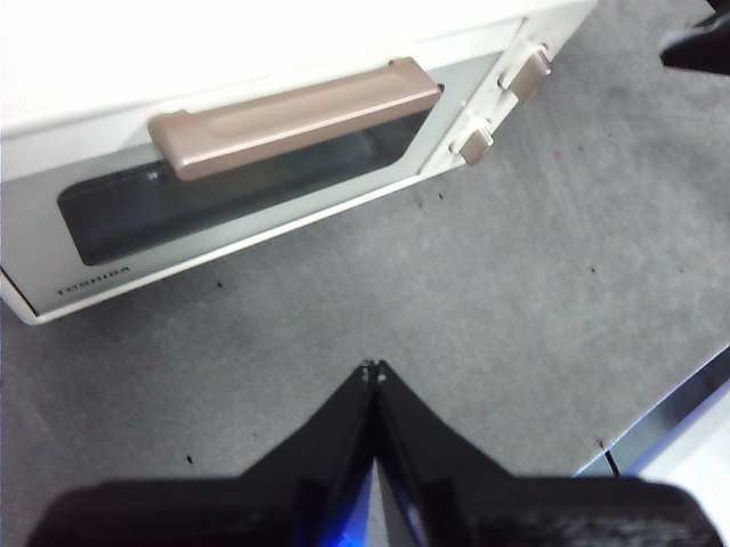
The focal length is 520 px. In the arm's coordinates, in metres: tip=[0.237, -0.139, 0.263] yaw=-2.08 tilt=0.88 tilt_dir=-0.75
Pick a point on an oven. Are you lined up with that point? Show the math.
Oven: pixel (479, 68)
Spot straight below the gripper: (267, 496)
Gap right in the picture: about 0.090 m
Gap up in the picture: about 0.232 m
Picture right, in the arm's axes = (cos(yaw), sin(yaw)) = (cos(-2.08), sin(-2.08)) = (-0.487, -0.873)
Picture up, in the arm's axes = (-sin(yaw), cos(yaw)) = (0.873, -0.487)
Move = gap right * picture right + gap up * picture up = 0.090 * (-0.487, -0.873) + 0.232 * (0.873, -0.487) = (0.159, -0.192) m
Goal = tip + move = (0.237, -0.139) + (0.159, -0.192) = (0.396, -0.331) m
Length of the move = sqrt(0.159^2 + (-0.192)^2) = 0.249 m
Lined up (within 0.02 m)? 0.249 >= 0.02, so no
